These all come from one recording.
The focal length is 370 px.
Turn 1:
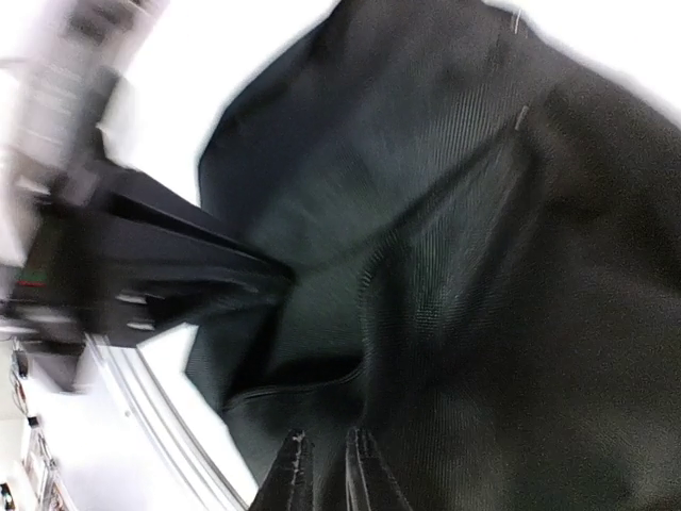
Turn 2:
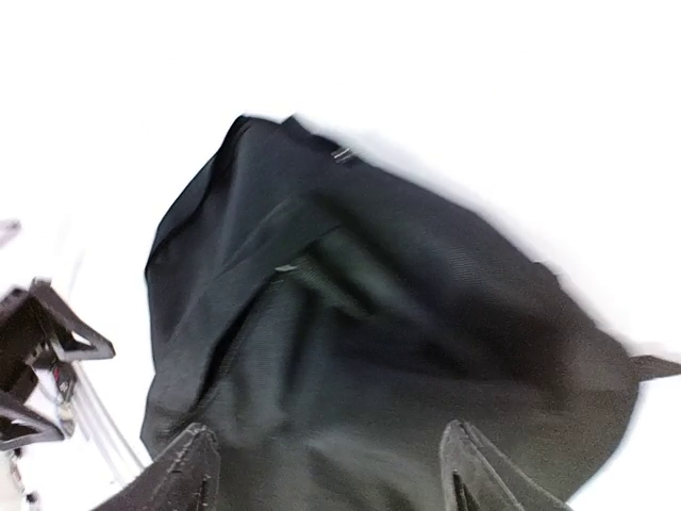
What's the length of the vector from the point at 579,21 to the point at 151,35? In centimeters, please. 72.3 cm
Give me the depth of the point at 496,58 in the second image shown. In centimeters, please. 30.8 cm
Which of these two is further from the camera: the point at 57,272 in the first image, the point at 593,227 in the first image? the point at 593,227 in the first image
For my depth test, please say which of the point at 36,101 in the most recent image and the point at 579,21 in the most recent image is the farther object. the point at 36,101 in the most recent image
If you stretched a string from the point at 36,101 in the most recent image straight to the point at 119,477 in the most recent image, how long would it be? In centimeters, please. 64.8 cm
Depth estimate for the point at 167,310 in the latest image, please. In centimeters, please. 33.3 cm
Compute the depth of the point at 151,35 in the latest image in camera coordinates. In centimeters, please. 58.2 cm
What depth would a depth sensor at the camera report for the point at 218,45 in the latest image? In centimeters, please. 51.3 cm
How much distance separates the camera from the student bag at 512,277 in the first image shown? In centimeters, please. 18.8 cm
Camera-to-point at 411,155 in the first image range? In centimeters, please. 22.8 cm
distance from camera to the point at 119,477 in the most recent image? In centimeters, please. 41.0 cm
